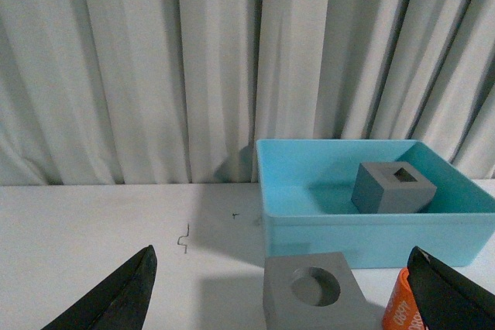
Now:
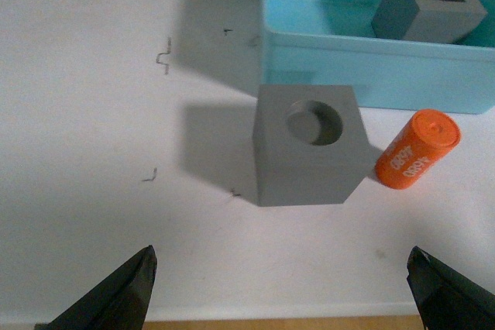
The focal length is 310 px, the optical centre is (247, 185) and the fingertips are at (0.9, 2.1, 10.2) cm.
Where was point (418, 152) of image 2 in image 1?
[414, 306]
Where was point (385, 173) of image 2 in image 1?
out of view
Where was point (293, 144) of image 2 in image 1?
[300, 307]
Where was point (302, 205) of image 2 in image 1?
out of view
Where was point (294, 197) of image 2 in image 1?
out of view
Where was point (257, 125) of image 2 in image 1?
[266, 292]
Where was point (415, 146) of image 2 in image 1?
[409, 300]
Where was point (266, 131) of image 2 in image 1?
[274, 297]
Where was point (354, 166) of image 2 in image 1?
[357, 324]
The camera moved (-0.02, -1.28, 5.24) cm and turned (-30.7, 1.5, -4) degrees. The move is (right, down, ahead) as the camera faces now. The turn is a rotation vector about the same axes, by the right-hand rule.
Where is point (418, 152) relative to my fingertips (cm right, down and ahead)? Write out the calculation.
In image 1: (414, 306)
Lens distortion: small
With the camera's turn undone = (414, 306) rotated by (30.7, -1.5, 4) degrees = (391, 144)
Disparity in x = 391 − 418 = -27 px
Pixels from centre = 391 − 247 = 144 px
Depth = (focal length × move right − pixels from centre × move ahead) ÷ disparity = (310 × (-0.02) − 144 × 5.24) ÷ (-27) = (-6.2 − 754.56) ÷ (-27) = -760.76 ÷ (-27) = 28.2 cm
Right of the camera ≈ 15.7 cm
Down from the camera ≈ -2.9 cm
Offset = (right, down, depth) − fingertips = (15.7, -2.9, 28.2) − (0.9, 2.1, 10.2) = (14.8, -5.0, 18.0) cm
Would closing now pinch that exact spot? no
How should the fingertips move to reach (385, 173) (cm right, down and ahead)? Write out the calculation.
In image 1: out of view, so can't triangulate
Estimated depth ≈ 32.1 cm
Right of the camera = (x − centre x) × depth ÷ focal length = (385 − 247) × 32.1 ÷ 310 = 14.3 cm
Down from the camera = (y − centre y) × depth ÷ focal length = (173 − 185) × 32.1 ÷ 310 = -1.2 cm
Offset = (right, down, depth) − fingertips = (14.3, -1.2, 32.1) − (0.9, 2.1, 10.2) = (13.4, -3.3, 21.9) cm
Would closing now pinch that exact spot? no
